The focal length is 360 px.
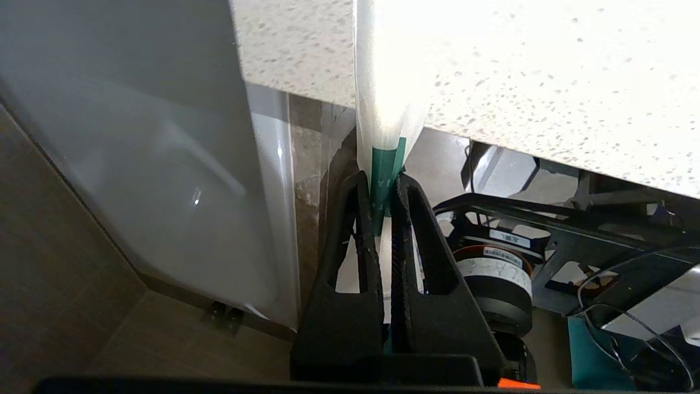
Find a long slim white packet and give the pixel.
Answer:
(383, 92)

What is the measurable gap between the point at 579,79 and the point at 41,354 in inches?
49.45

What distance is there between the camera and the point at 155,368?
1.094 meters

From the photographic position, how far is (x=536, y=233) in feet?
1.161

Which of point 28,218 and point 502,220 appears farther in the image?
point 28,218

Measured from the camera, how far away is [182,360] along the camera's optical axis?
3.663 feet

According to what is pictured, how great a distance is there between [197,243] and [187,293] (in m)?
0.323

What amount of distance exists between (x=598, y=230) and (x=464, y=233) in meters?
0.121

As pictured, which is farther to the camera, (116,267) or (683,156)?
(116,267)

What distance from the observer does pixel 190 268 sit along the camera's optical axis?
104.6 centimetres

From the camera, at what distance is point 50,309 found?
3.036ft

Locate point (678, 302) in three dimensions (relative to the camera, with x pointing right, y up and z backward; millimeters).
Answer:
(322, -99, -352)

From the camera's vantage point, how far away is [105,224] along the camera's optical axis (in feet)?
3.276

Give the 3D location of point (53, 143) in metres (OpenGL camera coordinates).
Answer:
(-0.643, 0.127, -0.792)

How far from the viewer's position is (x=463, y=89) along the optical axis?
0.245 meters

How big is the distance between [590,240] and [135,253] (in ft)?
3.727

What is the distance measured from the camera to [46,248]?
880 millimetres

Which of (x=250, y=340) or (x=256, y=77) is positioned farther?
(x=250, y=340)
